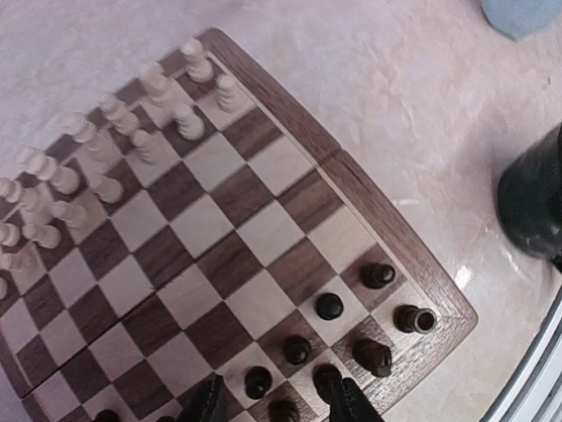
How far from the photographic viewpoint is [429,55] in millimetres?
274

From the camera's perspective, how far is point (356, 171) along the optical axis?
219mm

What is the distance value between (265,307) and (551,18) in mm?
354

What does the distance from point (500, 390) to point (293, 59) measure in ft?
0.993

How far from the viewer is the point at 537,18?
237 mm

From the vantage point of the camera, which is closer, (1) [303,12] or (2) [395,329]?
(2) [395,329]

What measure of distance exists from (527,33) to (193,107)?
1.060 ft

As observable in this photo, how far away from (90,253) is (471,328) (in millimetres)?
249

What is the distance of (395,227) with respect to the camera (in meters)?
0.210

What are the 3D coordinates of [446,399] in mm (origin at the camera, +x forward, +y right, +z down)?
(205, 115, 129)

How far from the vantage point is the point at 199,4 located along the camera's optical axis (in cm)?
29.2

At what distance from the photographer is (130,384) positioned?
0.188 metres

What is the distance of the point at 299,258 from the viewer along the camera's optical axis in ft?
0.677

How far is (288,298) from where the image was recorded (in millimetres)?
201

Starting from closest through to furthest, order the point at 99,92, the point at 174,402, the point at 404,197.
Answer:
the point at 174,402 → the point at 404,197 → the point at 99,92

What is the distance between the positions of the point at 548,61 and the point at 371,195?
0.276 meters

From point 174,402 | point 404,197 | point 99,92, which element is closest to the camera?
point 174,402

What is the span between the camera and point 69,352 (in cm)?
19.2

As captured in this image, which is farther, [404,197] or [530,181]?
[404,197]

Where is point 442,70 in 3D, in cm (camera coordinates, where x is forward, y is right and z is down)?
(27.0, 13.9, -12.1)

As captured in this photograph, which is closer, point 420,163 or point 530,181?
point 530,181

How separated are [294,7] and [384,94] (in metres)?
0.118

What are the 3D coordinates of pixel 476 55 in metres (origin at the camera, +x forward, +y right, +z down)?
(0.275, 0.182, -0.145)
